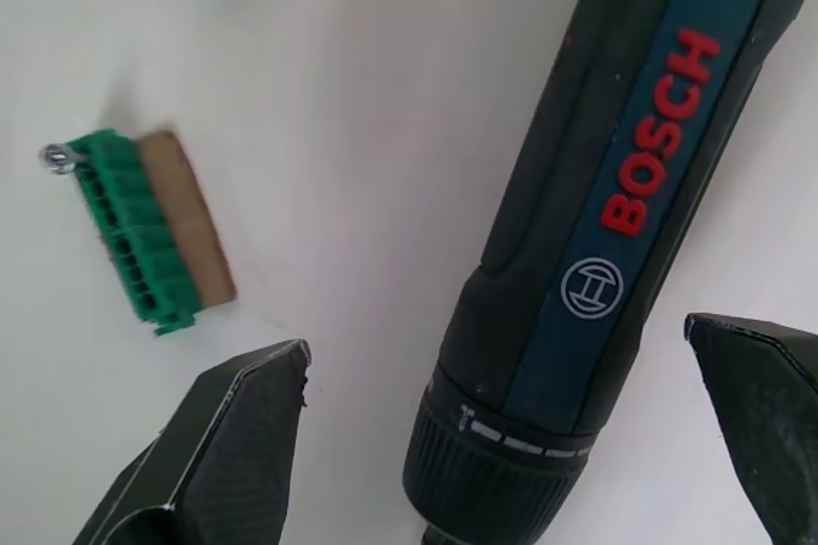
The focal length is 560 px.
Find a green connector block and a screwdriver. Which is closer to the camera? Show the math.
Green connector block: at (125, 211), depth ≈ 12.7 cm
Screwdriver: at (657, 63), depth ≈ 9.1 cm
Compare the depths: 9.1 < 12.7
Closer to the camera: screwdriver
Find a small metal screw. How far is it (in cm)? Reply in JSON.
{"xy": [55, 157], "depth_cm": 11.9}
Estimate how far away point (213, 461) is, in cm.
6.6
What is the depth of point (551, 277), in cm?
10.1
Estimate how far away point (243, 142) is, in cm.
13.0
